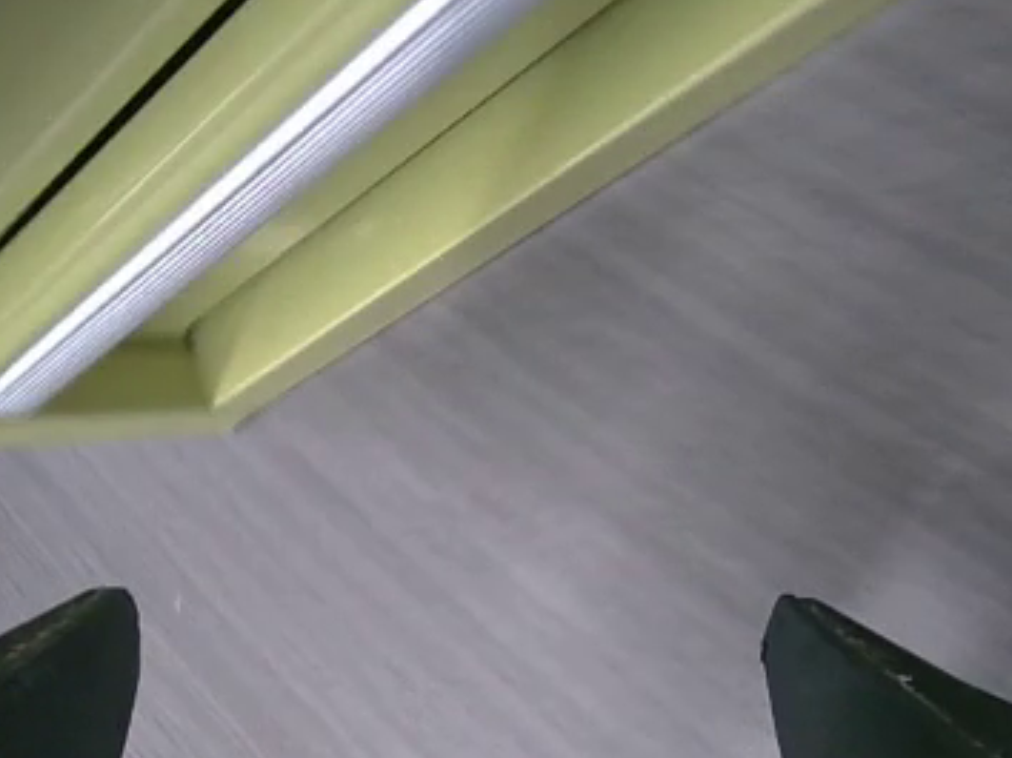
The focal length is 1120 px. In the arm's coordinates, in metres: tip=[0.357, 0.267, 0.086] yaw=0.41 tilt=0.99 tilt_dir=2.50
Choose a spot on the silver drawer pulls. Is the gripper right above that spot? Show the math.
Silver drawer pulls: pixel (381, 72)
Spot straight below the gripper: (680, 565)
Error right in the picture ≈ -0.012 m
Error up in the picture ≈ 0.074 m
Picture right, in the arm's axes = (cos(yaw), sin(yaw)) = (cos(0.41), sin(0.41)) = (0.917, 0.399)
Picture up, in the arm's axes = (-sin(yaw), cos(yaw)) = (-0.399, 0.917)
Move = error right · picture right + error up · picture up = -0.012 · (0.917, 0.399) + 0.074 · (-0.399, 0.917) = (-0.041, 0.063) m
Target = tip + move = (0.357, 0.267) + (-0.041, 0.063) = (0.316, 0.330) m
Distance to move = √((-0.041)² + 0.063²) = 0.075 m
Lined up (within 0.02 m)? 0.075 ≥ 0.02, so no
